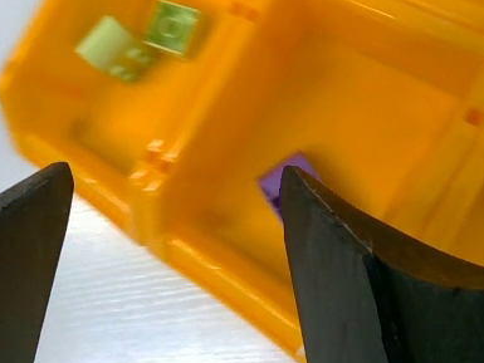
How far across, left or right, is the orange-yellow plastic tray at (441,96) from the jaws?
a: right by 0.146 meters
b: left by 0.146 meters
a
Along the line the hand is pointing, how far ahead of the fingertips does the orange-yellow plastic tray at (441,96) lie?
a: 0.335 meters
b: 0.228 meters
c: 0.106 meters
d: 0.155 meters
c
